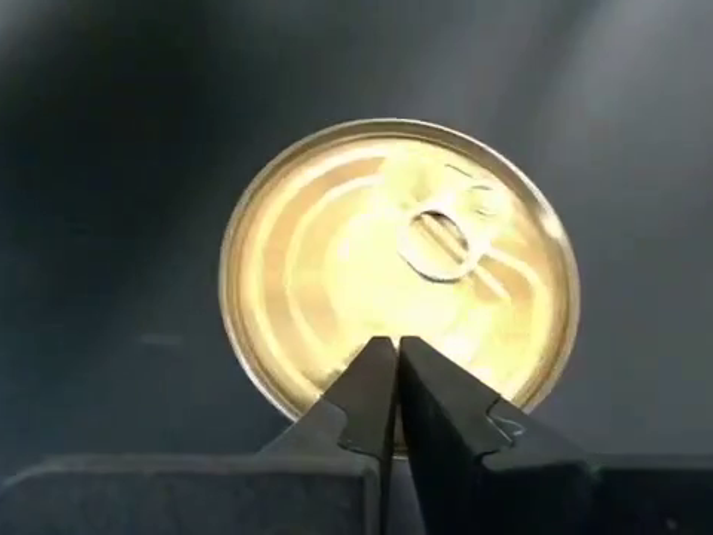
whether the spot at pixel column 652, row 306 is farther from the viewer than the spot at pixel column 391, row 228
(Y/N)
Y
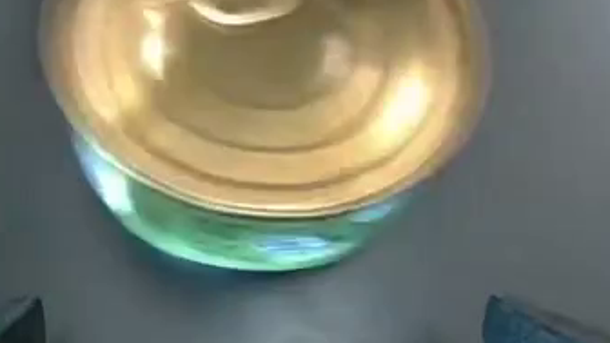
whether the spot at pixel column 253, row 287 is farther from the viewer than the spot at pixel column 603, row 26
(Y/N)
N
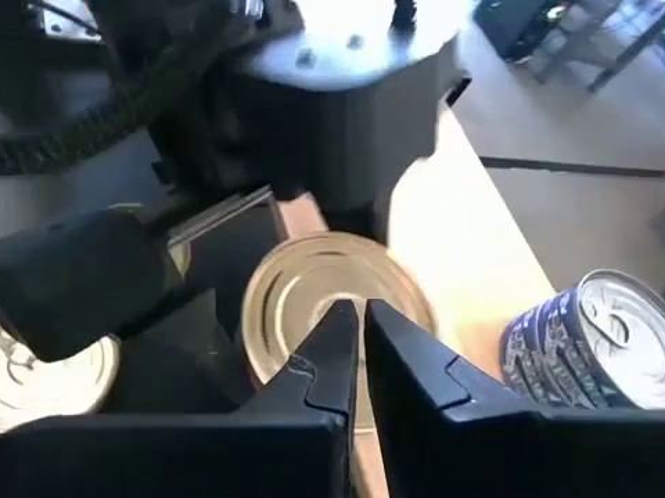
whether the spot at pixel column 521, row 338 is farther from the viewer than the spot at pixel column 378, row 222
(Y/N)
Y
